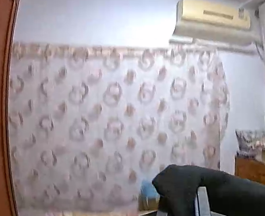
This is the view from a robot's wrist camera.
Q: Could you estimate how far the point at (140, 77) is from the camera? Round it. Use a full sentence.
A: The point at (140, 77) lies at roughly 2.3 metres from the camera.
Q: distance from camera to the point at (165, 43)? Round it. Use a full sentence.
A: The camera sees the point at (165, 43) at a depth of 2.3 metres.
Q: Camera distance of the point at (34, 63)? Round it. Use a full sentence.
A: Measured from the camera, the point at (34, 63) is 2.1 metres away.
